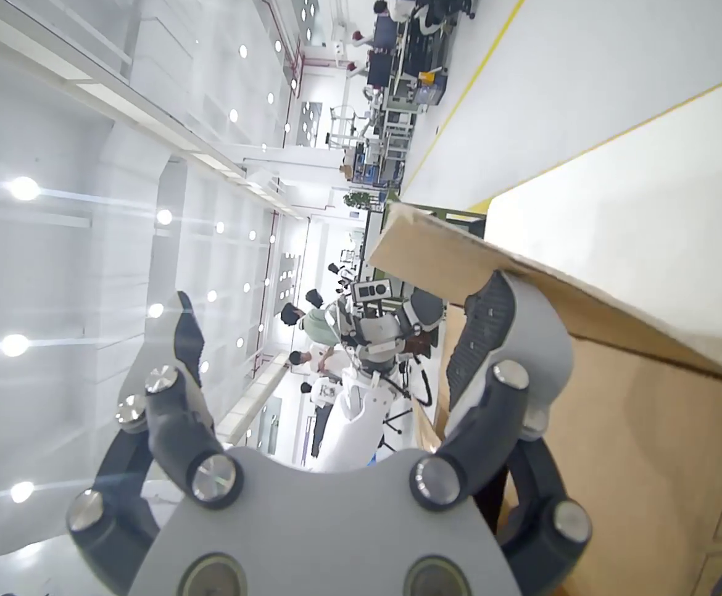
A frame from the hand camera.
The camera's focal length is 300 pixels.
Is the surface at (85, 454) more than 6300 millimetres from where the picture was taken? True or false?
False.

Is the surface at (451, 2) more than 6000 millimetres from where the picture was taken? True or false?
False.

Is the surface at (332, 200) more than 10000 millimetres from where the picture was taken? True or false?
False.

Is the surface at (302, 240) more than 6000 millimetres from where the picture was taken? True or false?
True.

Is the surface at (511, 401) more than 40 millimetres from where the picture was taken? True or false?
True.

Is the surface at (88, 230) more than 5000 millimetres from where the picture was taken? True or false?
False.

